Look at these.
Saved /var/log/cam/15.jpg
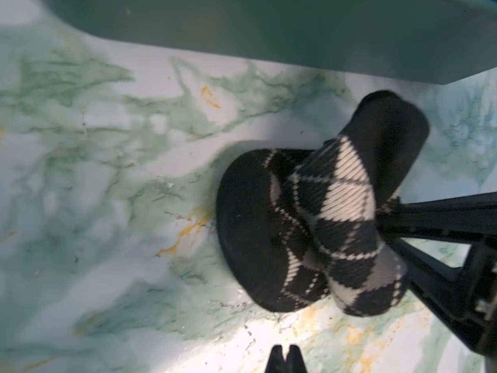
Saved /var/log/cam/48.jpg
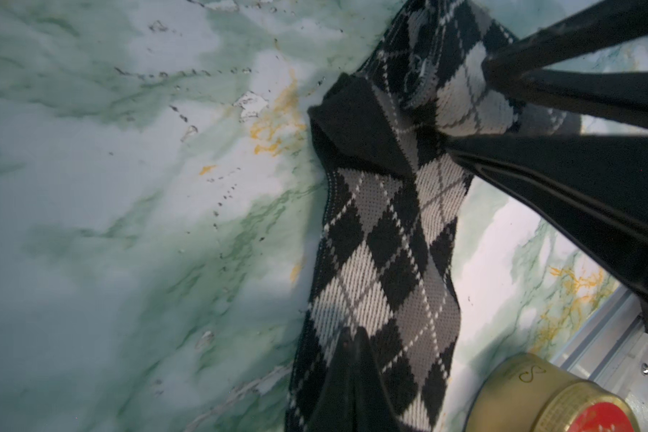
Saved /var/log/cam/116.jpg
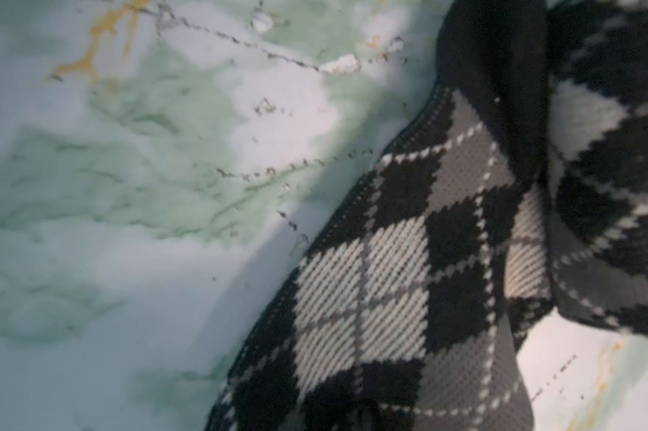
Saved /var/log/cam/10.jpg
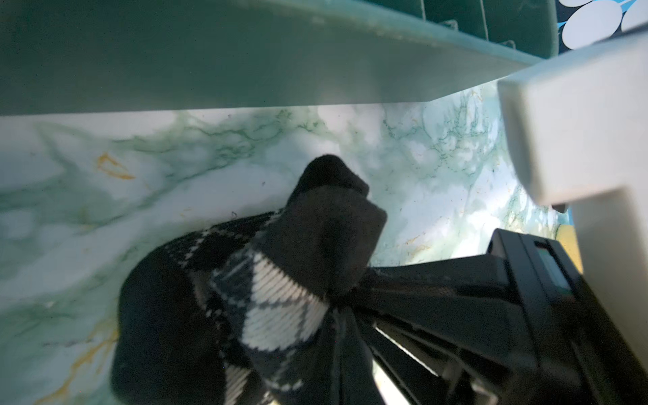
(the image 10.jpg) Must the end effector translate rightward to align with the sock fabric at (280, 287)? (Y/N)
N
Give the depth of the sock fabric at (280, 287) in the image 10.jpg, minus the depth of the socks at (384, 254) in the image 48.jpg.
-3.7 cm
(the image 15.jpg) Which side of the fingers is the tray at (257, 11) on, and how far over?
0.8 cm to the left
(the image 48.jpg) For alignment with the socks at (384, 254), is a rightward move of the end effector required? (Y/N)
Y
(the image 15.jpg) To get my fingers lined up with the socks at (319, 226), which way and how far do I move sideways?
1.8 cm to the right
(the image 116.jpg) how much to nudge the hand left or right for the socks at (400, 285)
1.2 cm to the right
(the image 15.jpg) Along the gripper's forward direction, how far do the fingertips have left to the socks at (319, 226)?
about 4.1 cm
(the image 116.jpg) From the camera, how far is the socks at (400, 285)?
about 8.2 cm
